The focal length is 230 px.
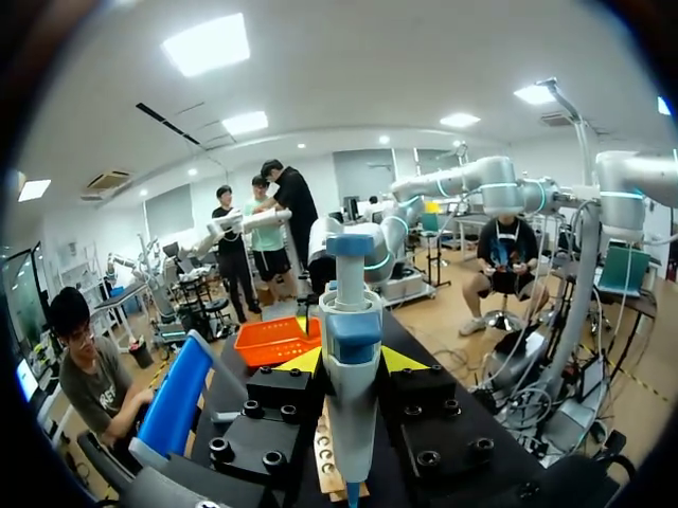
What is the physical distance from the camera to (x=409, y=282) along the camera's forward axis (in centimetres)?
242.2

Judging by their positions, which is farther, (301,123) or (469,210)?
(469,210)

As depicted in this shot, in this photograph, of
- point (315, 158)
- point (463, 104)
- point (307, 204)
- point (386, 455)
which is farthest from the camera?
point (315, 158)

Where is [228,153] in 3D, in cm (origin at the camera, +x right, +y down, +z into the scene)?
(-220.8, -202.6, 332.5)

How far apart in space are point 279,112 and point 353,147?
2.800m

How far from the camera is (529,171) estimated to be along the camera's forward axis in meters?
4.155

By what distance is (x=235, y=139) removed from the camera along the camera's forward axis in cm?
296.5

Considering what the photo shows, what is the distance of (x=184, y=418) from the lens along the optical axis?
7.92 inches

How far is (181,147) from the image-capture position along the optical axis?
7.837 feet

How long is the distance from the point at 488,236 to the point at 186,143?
395.9 centimetres

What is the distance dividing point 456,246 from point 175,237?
6.778 meters

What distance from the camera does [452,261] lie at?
3705 mm

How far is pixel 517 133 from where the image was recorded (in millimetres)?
3626

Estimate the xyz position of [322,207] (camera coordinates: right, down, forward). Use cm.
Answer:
(-66.8, -143.3, 555.6)

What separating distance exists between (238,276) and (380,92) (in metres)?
3.040

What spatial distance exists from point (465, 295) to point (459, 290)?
1.081 m

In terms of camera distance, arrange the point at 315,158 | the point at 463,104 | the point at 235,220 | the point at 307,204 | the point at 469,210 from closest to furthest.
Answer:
the point at 235,220 < the point at 307,204 < the point at 463,104 < the point at 469,210 < the point at 315,158

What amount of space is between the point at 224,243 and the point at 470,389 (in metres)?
2.854

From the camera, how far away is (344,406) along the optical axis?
0.282ft

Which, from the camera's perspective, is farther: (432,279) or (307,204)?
(432,279)

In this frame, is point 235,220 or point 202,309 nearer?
point 235,220

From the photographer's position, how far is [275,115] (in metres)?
2.565

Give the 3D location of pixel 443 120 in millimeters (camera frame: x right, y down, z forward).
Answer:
(1802, -2764, 3374)
